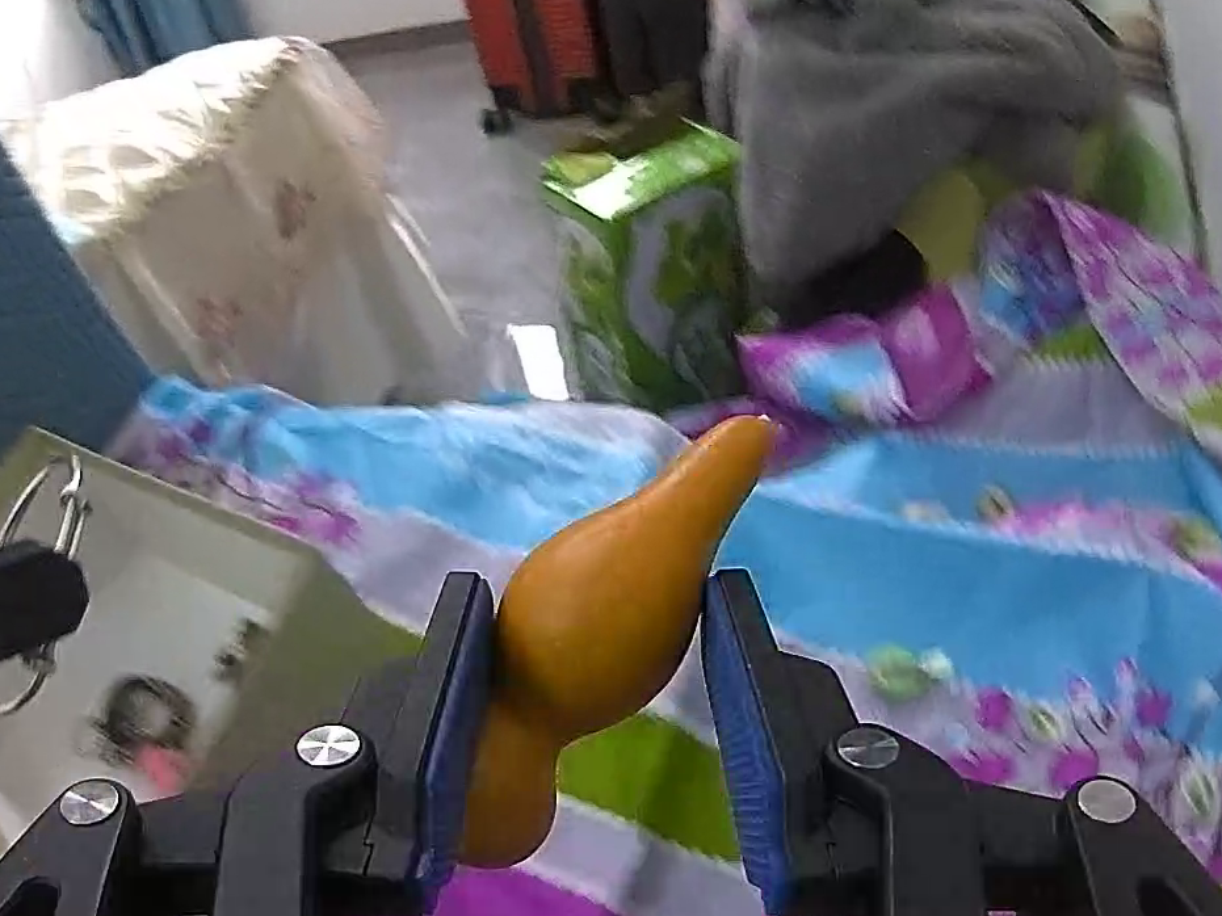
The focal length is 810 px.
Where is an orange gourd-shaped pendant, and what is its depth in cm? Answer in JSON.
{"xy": [614, 608], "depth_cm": 11.0}
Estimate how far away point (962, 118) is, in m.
0.475
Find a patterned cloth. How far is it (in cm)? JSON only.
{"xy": [1028, 562], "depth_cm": 31.0}
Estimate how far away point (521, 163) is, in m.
1.549
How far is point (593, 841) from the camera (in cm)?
27.4
